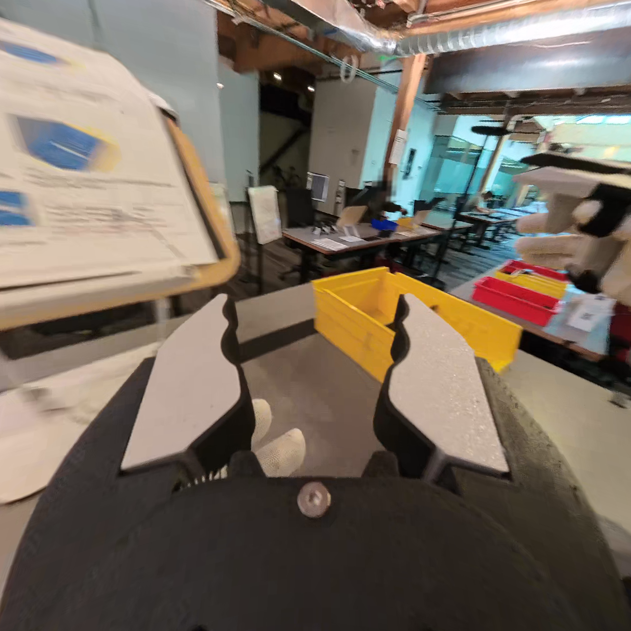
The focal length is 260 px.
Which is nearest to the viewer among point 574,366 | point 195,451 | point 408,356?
point 195,451

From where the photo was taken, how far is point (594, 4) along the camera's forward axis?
2168mm

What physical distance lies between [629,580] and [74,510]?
1.340 ft

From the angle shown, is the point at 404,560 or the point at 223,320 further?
the point at 223,320

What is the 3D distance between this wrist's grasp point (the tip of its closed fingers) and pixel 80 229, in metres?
0.262

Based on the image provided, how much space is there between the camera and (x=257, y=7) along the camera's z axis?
351.9 cm

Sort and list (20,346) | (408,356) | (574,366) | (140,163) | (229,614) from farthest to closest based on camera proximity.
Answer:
(20,346) > (574,366) > (140,163) > (408,356) > (229,614)

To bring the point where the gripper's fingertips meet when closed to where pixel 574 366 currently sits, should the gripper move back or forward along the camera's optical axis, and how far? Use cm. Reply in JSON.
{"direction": "forward", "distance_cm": 147.5}

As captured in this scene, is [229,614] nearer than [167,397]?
Yes

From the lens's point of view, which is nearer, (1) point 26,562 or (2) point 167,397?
(1) point 26,562

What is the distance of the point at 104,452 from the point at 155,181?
342 millimetres

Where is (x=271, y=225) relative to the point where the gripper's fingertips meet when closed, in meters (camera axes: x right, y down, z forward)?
(-0.286, -0.577, 1.581)

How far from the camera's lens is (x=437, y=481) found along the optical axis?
62 mm

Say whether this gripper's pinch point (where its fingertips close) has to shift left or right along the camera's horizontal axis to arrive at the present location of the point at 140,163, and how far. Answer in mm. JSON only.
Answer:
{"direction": "left", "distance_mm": 202}

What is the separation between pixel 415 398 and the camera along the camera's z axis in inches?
2.86

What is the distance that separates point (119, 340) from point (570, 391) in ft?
2.536

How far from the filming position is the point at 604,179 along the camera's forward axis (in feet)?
0.774

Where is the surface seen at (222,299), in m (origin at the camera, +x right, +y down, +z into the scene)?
(-0.041, -0.007, 0.117)

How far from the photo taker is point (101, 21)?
9.280 feet

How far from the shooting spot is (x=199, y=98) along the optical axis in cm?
370.8

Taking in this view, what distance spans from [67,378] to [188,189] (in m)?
0.300

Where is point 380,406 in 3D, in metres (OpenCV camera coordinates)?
(0.019, 0.026, 0.076)

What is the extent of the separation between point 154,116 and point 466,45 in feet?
13.465

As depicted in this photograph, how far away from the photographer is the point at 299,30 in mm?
4199

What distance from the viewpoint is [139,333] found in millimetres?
459

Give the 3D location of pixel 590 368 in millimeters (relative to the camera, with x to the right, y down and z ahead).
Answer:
(1908, 368, 1836)

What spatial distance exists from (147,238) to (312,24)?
4.006 meters
